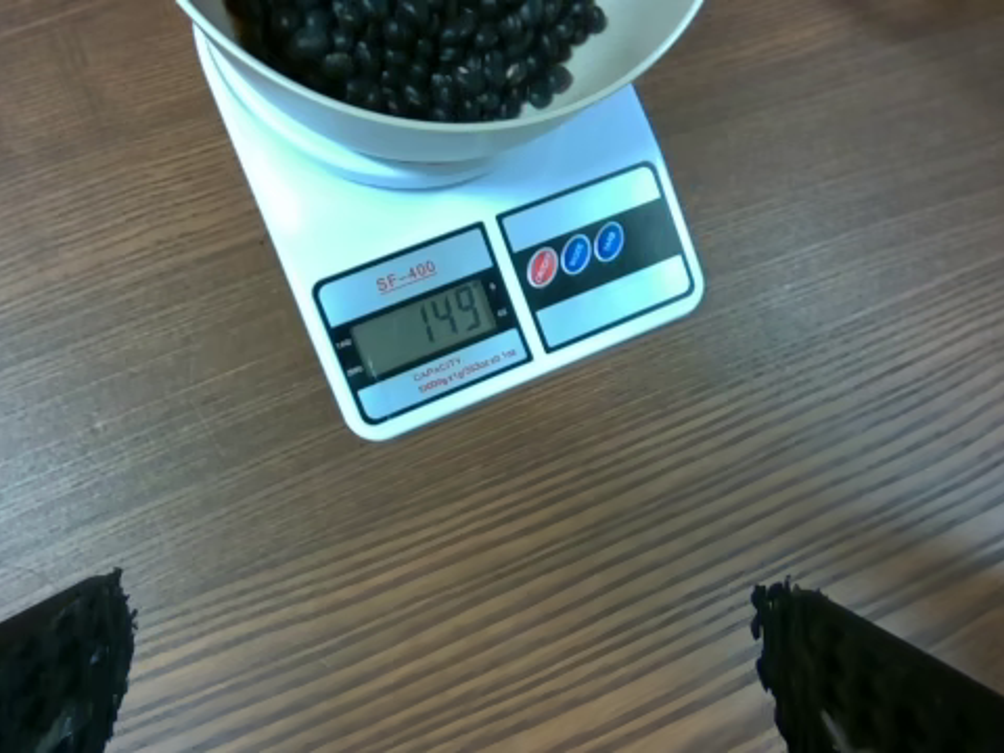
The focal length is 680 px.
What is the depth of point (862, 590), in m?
0.291
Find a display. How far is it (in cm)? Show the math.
Position in the image: (444, 321)
Endpoints: (361, 353), (485, 303)
Size in the image = √((485 − 361)² + (353 − 303)²) = 134 px
Actual size ≈ 5.0 cm
Distance from the camera = focal length × actual size / size in the image = 680 × 5.0 / 134 = 25.4 cm
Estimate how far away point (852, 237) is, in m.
0.301
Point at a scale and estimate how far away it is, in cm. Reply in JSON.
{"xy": [475, 270], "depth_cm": 25.3}
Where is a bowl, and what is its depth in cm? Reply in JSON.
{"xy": [369, 128], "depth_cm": 17.2}
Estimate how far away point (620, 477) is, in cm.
27.7
